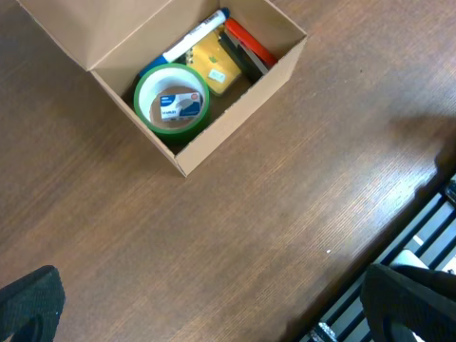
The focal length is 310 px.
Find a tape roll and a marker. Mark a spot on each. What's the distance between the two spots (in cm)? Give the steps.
Tape roll: at (172, 75), depth ≈ 38.5 cm
Marker: at (220, 15), depth ≈ 38.6 cm
Gap in the image plane ≈ 9.7 cm
Depth gap = 38.6 − 38.5 = 0.1 cm
Straight-line distance = √(gap in the image plane² + depth gap²) = √(9.7² + 0.1²) = 9.7 cm
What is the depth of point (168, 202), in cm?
39.3
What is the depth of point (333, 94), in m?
0.414
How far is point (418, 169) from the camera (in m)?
0.393
